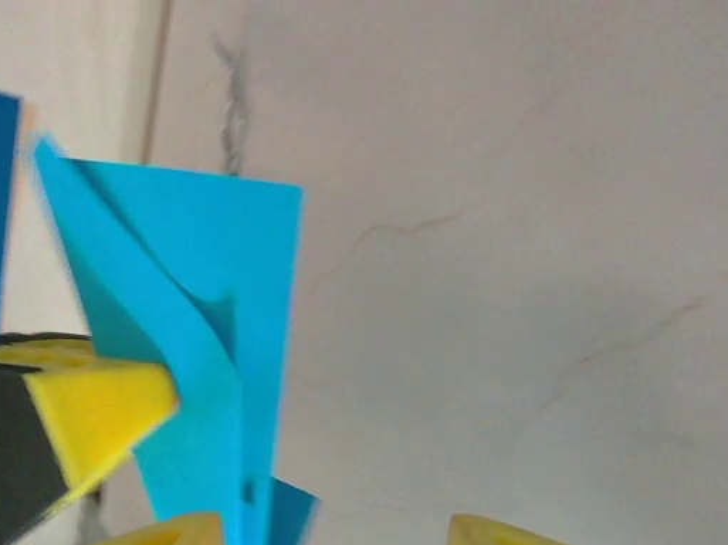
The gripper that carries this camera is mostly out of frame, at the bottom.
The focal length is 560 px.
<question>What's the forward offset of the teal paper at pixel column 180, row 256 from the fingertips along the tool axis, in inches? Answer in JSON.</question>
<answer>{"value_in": 3.5}</answer>
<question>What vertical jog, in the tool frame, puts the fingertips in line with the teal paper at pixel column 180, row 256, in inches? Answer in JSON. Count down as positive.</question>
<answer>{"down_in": -0.8}</answer>
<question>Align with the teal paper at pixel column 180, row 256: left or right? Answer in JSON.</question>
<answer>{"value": "left"}</answer>
